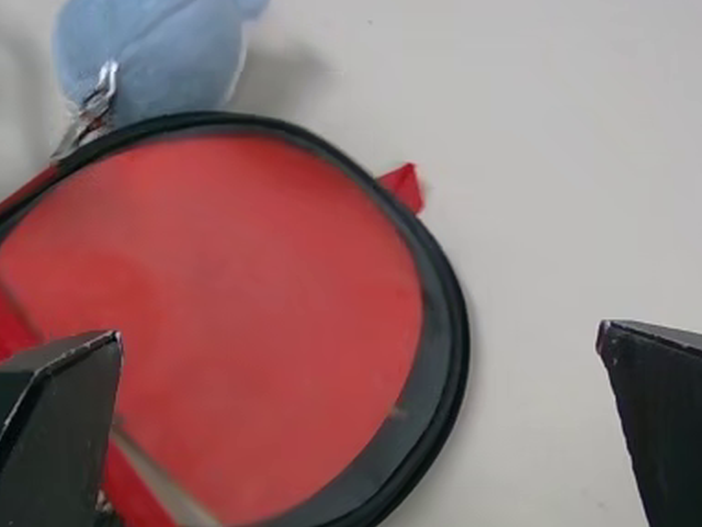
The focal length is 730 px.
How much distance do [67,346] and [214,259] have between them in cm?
17.8

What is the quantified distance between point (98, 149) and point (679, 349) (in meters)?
0.241

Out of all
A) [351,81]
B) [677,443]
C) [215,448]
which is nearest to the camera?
[677,443]

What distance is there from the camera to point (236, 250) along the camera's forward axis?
0.881 feet

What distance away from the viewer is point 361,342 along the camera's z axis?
0.258 meters

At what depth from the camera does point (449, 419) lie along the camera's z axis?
25.2cm

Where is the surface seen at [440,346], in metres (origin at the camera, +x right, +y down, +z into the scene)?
(0.031, 0.030, 0.265)

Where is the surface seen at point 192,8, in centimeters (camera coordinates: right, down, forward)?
(-6.1, -9.8, 27.5)

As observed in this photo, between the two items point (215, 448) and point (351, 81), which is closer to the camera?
point (215, 448)

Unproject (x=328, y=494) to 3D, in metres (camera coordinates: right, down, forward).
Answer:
(-0.007, 0.074, 0.231)

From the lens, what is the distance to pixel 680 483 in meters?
0.086

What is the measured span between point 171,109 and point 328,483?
0.159 metres

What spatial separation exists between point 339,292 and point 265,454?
65 millimetres

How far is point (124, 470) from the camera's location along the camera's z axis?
0.727ft

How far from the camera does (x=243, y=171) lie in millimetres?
286

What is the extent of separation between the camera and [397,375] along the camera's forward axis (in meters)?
0.255

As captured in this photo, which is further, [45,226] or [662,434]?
[45,226]

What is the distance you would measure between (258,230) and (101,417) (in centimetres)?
18.4

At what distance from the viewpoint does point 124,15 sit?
0.261 meters

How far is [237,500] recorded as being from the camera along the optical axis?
22.6 cm

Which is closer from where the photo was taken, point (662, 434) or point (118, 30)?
point (662, 434)

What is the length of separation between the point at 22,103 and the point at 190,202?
3.73 inches

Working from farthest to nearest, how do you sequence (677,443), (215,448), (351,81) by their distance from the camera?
(351,81), (215,448), (677,443)
